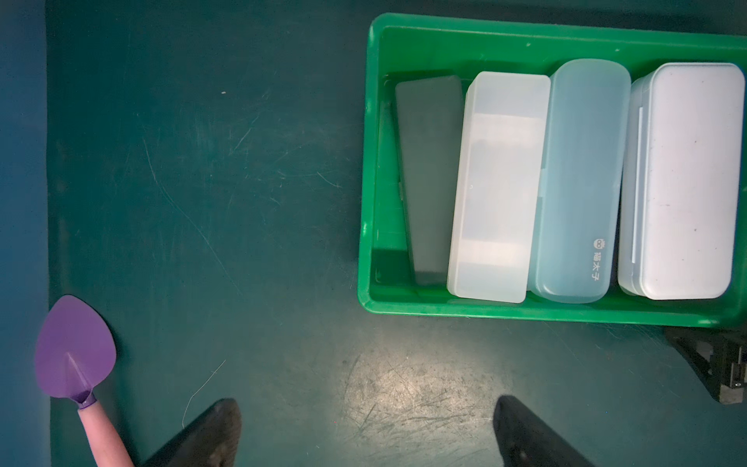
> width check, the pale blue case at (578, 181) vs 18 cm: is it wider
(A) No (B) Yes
(A)
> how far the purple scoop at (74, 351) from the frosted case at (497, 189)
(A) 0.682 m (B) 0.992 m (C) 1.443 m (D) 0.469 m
(D)
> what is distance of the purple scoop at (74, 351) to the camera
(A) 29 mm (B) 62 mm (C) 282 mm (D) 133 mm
(C)
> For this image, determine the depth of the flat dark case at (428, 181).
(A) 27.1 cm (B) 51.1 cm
(A)
